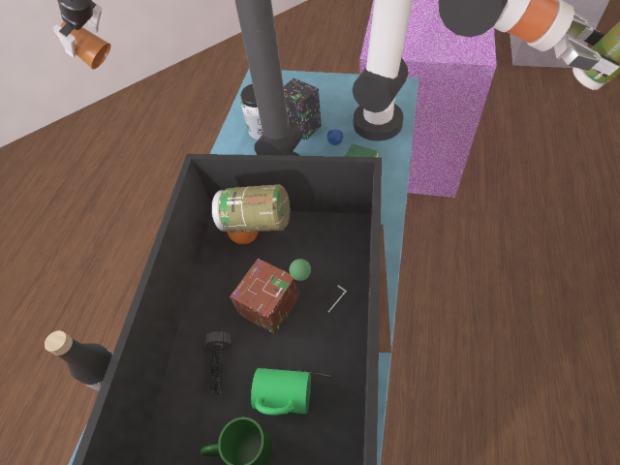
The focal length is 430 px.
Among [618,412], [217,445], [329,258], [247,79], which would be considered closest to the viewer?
[217,445]

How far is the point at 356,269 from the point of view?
0.887 m

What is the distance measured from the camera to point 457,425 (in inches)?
58.36

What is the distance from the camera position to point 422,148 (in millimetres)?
1825

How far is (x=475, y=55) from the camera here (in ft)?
4.877

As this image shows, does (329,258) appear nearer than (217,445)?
No

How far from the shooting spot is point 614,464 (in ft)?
4.529

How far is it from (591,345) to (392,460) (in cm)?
86.6

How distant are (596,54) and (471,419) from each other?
123.8cm

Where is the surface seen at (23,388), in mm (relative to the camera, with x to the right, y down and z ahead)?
(-1132, 619, 1684)

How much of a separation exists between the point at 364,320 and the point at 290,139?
0.425 metres

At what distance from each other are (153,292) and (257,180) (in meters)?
0.317

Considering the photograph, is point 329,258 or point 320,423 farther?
point 329,258

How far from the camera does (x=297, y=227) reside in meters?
0.961

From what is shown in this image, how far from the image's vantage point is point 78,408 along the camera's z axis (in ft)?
5.325

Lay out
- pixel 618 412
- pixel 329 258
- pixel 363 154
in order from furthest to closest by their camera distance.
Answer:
1. pixel 618 412
2. pixel 363 154
3. pixel 329 258

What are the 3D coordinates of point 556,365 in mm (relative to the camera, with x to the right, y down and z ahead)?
(908, 491, 1568)

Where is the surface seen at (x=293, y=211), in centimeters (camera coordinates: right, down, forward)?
(-3.9, -4.8, 98.7)

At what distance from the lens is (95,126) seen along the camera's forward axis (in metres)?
2.565

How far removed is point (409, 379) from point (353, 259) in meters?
0.885

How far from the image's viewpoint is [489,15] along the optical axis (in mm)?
661

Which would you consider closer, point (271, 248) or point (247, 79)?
point (271, 248)

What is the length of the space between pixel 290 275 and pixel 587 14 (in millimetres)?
2429
